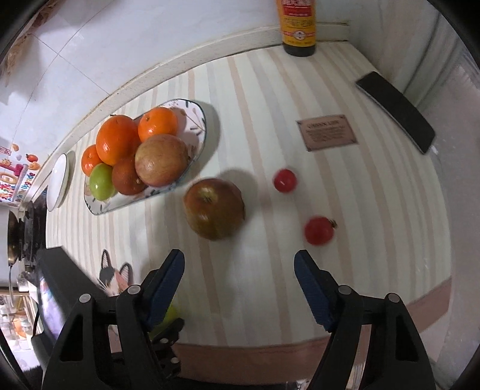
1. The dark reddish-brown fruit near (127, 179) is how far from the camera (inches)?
8.2 in, roughly.
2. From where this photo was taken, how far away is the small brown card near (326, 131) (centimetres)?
About 20.8 cm.
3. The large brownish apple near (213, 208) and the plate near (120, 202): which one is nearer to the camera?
It looks like the large brownish apple is nearer.
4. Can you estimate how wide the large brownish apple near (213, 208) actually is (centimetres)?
Best guess: 5.7 cm.
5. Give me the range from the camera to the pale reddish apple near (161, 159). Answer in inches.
Somewhere near 7.2 in.
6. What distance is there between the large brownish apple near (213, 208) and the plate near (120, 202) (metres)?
My estimate is 0.181 m.
